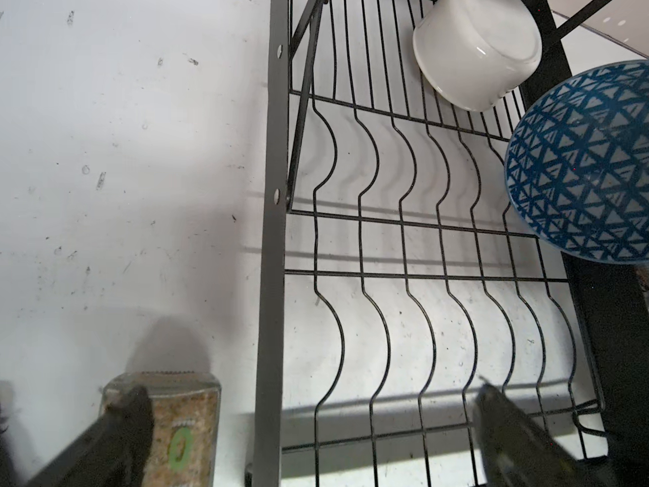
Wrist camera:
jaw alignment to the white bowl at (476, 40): 14 centimeters to the right / 8 centimeters up
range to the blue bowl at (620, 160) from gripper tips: 25 centimeters
